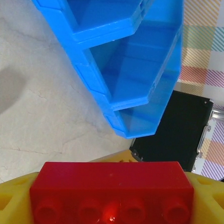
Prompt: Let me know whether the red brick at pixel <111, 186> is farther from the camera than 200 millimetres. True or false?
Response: False

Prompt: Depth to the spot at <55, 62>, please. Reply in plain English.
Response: Seen from the camera, the spot at <55, 62> lies at a depth of 282 millimetres.

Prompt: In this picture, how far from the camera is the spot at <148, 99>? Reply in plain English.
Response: The range from the camera to the spot at <148, 99> is 344 millimetres.

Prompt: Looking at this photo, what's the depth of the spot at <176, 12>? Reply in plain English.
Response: Measured from the camera, the spot at <176, 12> is 388 millimetres away.

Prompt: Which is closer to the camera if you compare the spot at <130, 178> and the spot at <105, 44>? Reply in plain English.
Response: Of the spot at <130, 178> and the spot at <105, 44>, the lower depth value goes to the spot at <130, 178>.

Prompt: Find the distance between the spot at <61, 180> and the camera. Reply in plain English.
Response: The spot at <61, 180> appears at a camera distance of 76 millimetres.

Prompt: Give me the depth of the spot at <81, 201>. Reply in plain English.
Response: Judging by eye, the spot at <81, 201> is 73 millimetres from the camera.

